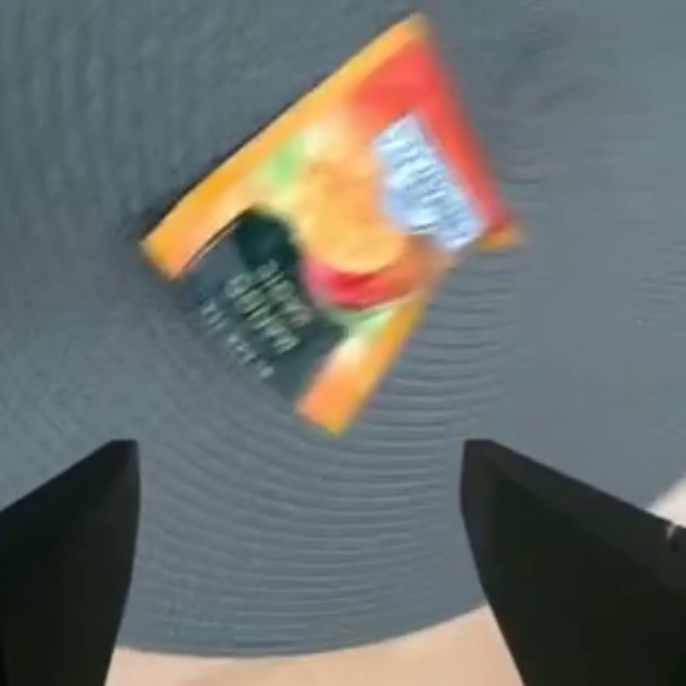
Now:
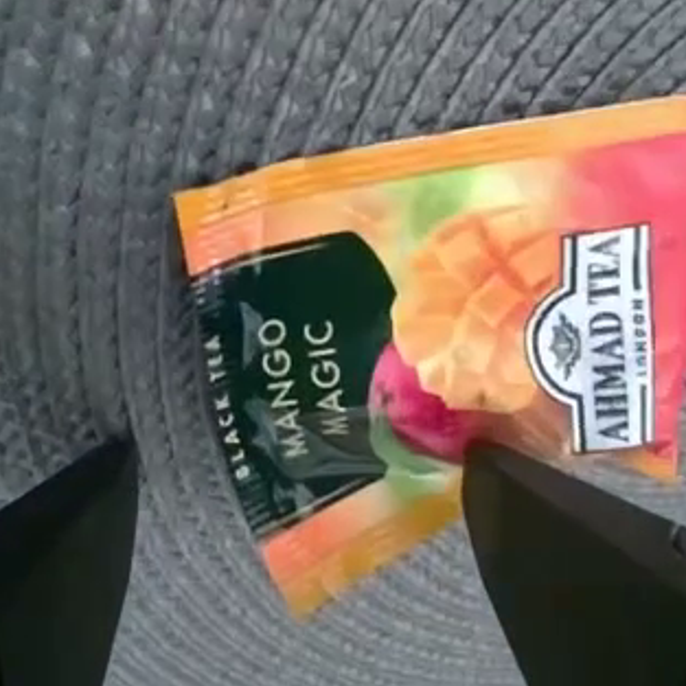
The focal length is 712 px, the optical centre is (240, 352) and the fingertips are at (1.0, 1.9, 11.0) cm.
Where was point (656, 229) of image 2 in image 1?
[420, 108]
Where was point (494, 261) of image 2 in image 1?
[338, 178]
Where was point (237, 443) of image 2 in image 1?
[254, 357]
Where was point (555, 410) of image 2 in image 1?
[422, 241]
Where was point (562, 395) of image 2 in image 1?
[421, 230]
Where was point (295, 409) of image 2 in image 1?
[277, 320]
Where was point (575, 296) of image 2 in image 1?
[394, 172]
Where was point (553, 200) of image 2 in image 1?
[349, 126]
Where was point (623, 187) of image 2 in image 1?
[385, 97]
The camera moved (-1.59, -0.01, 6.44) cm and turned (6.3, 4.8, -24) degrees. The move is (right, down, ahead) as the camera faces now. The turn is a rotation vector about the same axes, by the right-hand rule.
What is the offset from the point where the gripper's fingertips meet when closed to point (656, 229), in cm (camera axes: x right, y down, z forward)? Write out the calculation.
Match in image 1: (420, 108)
Lens distortion: small
With the camera's turn undone = (420, 108) rotated by (-6.3, -4.8, 24) degrees = (419, 272)
Disparity in x = 419 − 656 = -237 px
Pixels from centre = 419 − 240 = 179 px
Depth = (focal length × move right − pixels from centre × move ahead) / disparity = (712 × (-1.59) − 179 × 6.44) / (-237) = (-1132.08 − 1152.76) / (-237) = -2284.84 / (-237) = 9.6 cm
Right of the camera = (x − centre x) × depth / focal length = (656 − 240) × 9.6 / 712 = 5.6 cm
Down from the camera = (y − centre y) × depth / focal length = (229 − 352) × 9.6 / 712 = -1.7 cm
From the fingertips = (right, down, depth) − fingertips = (5.6, -1.7, 9.6) − (1.0, 1.9, 11.0) = (4.6, -3.6, -1.4) cm
Between the fingers? no
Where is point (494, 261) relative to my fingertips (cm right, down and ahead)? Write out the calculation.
Match in image 1: (338, 178)
Lens distortion: small
With the camera's turn undone = (338, 178) rotated by (-6.3, -4.8, 24) degrees = (323, 299)
Disparity in x = 323 − 494 = -171 px
Pixels from centre = 323 − 240 = 83 px
Depth = (focal length × move right − pixels from centre × move ahead) / disparity = (712 × (-1.59) − 83 × 6.44) / (-171) = (-1132.08 − 534.52) / (-171) = -1666.6 / (-171) = 9.7 cm
Right of the camera = (x − centre x) × depth / focal length = (494 − 240) × 9.7 / 712 = 3.5 cm
Down from the camera = (y − centre y) × depth / focal length = (261 − 352) × 9.7 / 712 = -1.2 cm
From the fingertips = (right, down, depth) − fingertips = (3.5, -1.2, 9.7) − (1.0, 1.9, 11.0) = (2.5, -3.1, -1.3) cm
Between the fingers? no
